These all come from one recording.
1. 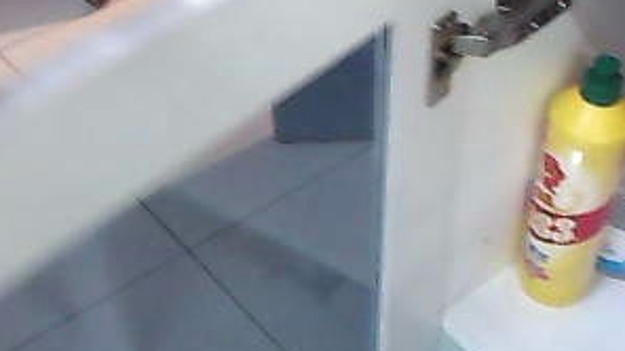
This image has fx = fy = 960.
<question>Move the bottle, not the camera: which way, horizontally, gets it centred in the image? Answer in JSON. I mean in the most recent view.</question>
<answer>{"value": "left"}</answer>
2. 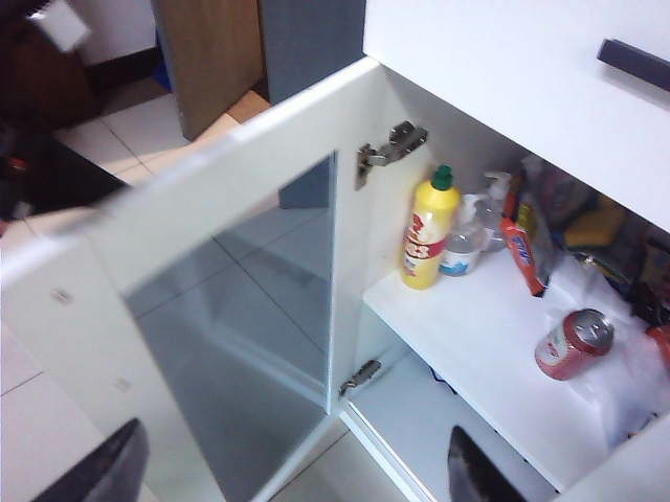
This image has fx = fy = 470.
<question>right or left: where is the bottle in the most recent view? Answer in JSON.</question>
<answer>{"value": "right"}</answer>
